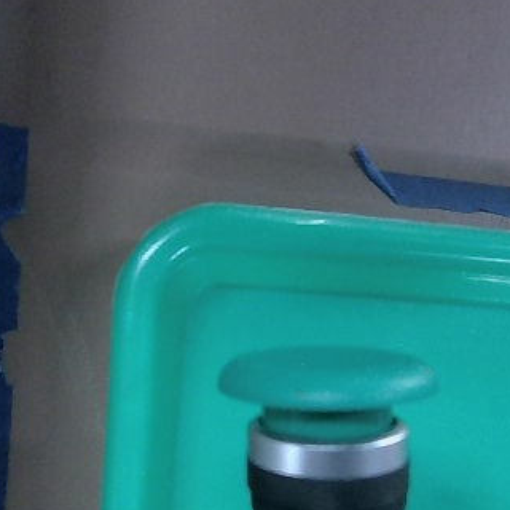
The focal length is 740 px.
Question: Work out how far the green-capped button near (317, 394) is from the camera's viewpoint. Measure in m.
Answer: approx. 0.128 metres

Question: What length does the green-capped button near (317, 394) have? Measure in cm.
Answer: approx. 3.6 centimetres

